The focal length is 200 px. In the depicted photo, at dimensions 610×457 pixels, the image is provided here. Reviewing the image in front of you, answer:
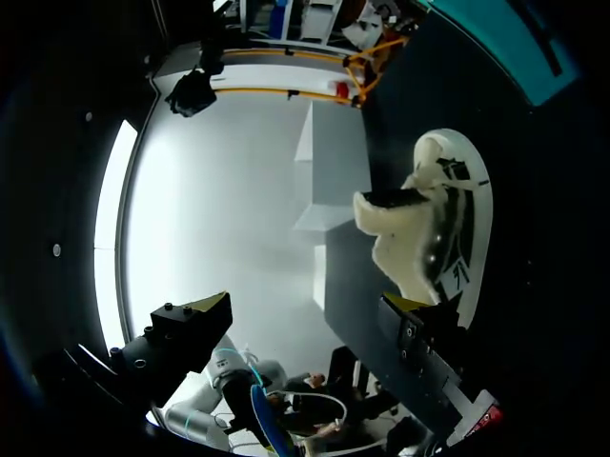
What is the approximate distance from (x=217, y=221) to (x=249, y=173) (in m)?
0.487

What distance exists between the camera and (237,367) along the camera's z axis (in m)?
0.310

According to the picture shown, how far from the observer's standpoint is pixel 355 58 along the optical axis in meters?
1.555

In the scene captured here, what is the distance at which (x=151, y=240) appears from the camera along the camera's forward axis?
1.462 m

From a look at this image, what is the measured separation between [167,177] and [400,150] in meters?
1.969

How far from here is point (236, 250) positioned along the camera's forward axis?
5.098 feet

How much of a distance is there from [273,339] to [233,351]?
1313 mm

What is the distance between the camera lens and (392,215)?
152 mm

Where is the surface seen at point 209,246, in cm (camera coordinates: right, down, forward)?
(-80.6, 16.3, 152.6)

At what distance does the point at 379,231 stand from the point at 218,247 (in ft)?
5.103

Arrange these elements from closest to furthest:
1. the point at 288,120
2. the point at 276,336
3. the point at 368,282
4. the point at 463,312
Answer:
1. the point at 463,312
2. the point at 368,282
3. the point at 276,336
4. the point at 288,120

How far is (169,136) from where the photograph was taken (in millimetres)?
1609

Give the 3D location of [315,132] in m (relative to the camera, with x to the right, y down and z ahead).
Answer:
(0.020, -0.220, 0.436)

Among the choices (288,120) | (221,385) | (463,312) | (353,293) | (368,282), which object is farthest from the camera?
(288,120)

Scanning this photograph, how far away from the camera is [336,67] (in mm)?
1664

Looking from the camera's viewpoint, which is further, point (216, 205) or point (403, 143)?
point (216, 205)

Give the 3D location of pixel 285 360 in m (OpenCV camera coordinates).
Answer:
(-0.185, 1.172, 1.472)

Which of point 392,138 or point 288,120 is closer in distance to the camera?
point 392,138

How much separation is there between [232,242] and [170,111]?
177.0cm

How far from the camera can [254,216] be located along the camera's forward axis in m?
1.609

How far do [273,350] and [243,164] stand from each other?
5.412 ft

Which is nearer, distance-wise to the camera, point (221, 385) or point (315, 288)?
point (221, 385)

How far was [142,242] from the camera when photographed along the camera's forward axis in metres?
1.450
